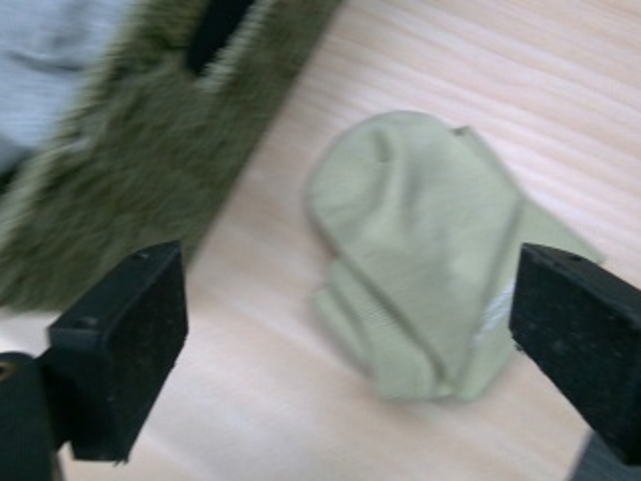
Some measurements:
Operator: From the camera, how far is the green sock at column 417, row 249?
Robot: Around 210 mm.
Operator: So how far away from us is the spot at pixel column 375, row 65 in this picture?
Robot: Around 227 mm.
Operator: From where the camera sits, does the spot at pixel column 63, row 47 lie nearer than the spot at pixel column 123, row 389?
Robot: No.
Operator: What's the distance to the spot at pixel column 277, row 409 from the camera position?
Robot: Around 205 mm.
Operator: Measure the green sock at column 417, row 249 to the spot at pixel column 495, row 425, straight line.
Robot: Around 86 mm.
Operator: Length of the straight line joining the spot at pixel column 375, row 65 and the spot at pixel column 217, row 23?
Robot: Around 88 mm.
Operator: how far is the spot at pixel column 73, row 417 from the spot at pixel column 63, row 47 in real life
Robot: Around 218 mm.
